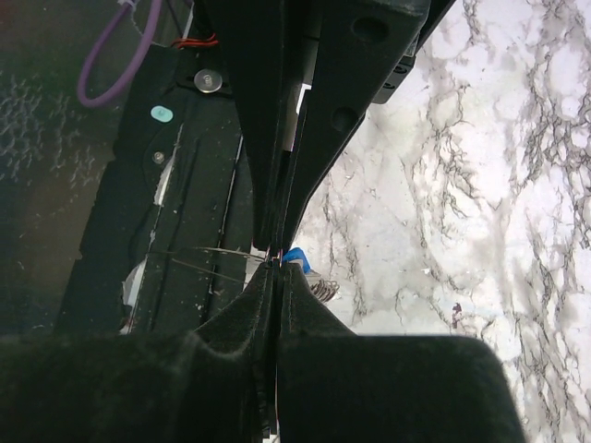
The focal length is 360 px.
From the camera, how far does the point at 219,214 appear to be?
1.176 ft

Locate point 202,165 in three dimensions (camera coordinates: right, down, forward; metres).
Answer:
(-0.098, -0.060, 0.369)

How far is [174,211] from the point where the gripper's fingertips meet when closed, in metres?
0.235

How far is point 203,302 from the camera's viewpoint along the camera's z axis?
0.334 meters

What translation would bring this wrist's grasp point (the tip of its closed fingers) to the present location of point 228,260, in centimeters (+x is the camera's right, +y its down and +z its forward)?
(-6.1, 1.6, 19.8)

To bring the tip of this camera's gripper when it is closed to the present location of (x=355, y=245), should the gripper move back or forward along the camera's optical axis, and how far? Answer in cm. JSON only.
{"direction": "forward", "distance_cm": 21.2}

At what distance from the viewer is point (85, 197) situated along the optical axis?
0.345m

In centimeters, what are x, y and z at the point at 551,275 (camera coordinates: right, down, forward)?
(26.5, 5.4, 37.4)

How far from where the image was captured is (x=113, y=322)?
12.44 inches

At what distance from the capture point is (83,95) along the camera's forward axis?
1.228 feet

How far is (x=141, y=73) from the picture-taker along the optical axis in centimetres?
38.9

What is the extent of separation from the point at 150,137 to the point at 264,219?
27.2 cm

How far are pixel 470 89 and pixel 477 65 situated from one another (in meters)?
0.041

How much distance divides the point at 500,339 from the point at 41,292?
429 mm

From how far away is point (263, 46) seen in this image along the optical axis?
94 millimetres

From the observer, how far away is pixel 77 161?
35.4 cm

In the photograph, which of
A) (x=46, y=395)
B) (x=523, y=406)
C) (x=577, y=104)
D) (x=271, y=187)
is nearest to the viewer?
(x=46, y=395)

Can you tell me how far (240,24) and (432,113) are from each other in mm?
376

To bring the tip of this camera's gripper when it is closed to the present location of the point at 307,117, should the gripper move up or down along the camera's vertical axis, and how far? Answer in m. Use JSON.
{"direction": "up", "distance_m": 0.052}

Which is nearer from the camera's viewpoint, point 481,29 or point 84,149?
point 84,149

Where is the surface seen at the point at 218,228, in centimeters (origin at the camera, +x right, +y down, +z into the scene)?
(-7.8, 0.4, 35.5)

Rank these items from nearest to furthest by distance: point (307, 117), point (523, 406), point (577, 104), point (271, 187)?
1. point (307, 117)
2. point (271, 187)
3. point (523, 406)
4. point (577, 104)

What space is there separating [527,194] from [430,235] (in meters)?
0.129

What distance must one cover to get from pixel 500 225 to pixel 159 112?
0.381 m

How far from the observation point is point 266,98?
110 millimetres

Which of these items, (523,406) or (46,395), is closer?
(46,395)

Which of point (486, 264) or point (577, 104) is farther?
point (577, 104)
